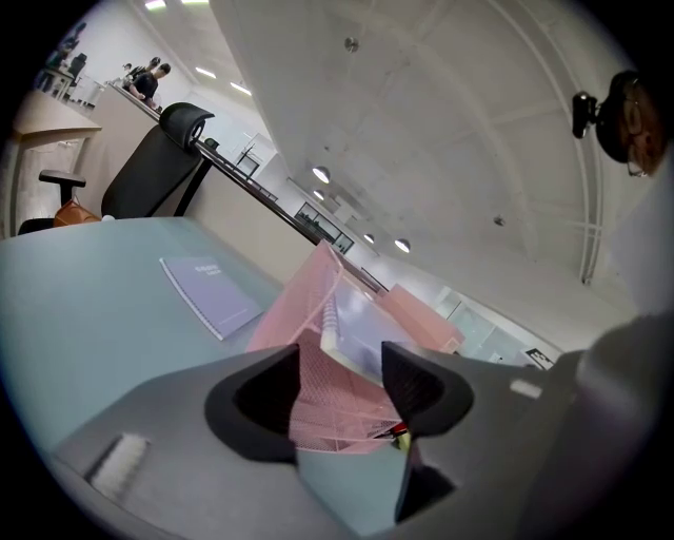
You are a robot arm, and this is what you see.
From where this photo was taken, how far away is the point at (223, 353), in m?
Approximately 0.236 metres.
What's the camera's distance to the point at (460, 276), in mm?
It's 3422 millimetres away.
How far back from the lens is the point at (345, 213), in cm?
Approximately 633.8 centimetres.
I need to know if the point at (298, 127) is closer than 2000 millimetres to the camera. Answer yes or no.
no
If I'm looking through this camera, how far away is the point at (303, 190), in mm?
Close to 6113 millimetres.
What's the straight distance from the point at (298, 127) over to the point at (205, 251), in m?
The distance is about 4.158 metres.
